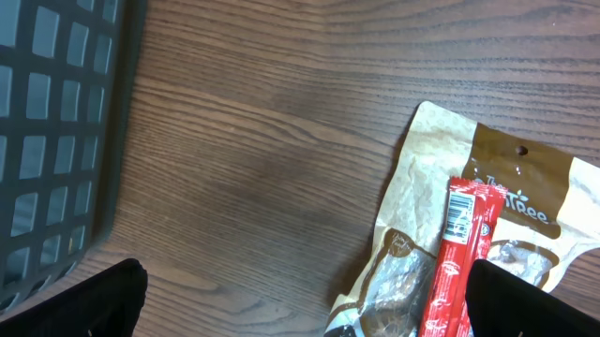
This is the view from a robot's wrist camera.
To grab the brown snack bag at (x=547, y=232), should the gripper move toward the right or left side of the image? right
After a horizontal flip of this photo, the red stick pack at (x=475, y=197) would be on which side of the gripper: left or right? left
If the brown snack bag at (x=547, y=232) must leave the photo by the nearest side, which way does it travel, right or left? right
